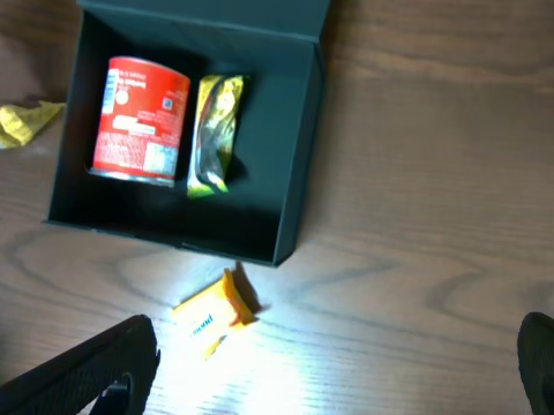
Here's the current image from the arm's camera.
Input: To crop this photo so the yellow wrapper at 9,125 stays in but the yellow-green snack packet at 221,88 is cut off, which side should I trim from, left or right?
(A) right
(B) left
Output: A
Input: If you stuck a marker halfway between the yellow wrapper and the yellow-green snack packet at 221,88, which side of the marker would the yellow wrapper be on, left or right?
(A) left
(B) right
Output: A
